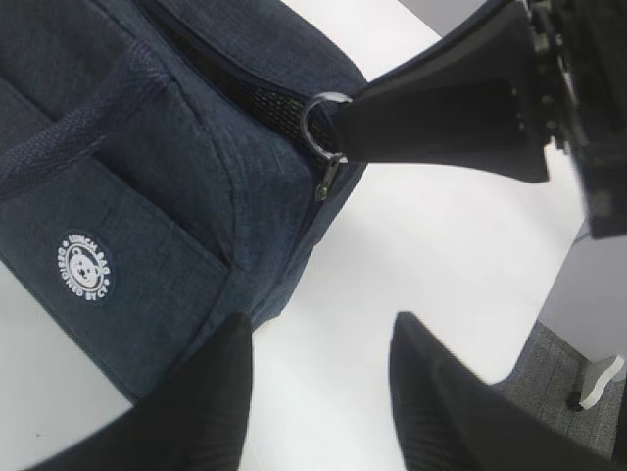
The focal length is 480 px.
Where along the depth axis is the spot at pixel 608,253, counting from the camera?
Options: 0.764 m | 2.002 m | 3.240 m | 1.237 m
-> 1.237 m
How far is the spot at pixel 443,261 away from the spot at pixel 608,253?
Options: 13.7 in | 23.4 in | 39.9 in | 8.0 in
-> 39.9 in
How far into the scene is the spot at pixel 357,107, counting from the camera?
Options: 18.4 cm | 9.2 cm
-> 18.4 cm
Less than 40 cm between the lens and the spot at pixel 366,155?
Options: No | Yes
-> Yes
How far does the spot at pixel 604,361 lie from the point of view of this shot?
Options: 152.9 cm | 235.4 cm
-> 152.9 cm
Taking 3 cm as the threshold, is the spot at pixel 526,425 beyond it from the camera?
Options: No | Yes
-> Yes
